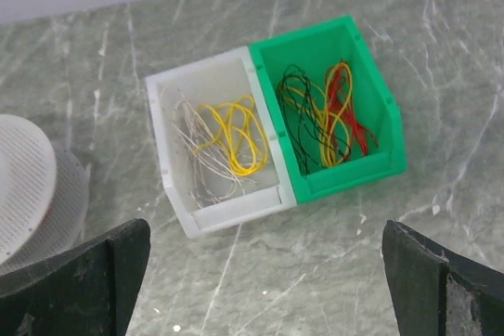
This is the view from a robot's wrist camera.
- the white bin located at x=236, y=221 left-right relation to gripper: left
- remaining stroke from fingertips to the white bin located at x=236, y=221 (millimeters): 157
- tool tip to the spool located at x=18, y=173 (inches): 15.7
